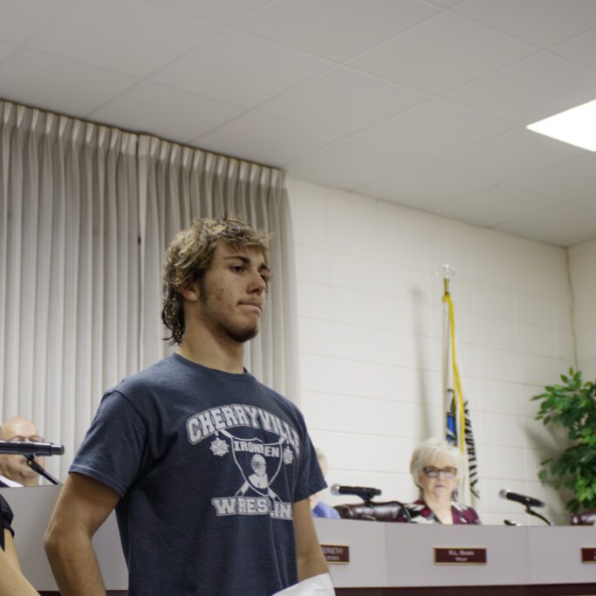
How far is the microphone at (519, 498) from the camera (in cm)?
355.3
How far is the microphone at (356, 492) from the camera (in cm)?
361.7
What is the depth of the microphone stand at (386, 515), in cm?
388.5
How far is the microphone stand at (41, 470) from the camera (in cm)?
233.2
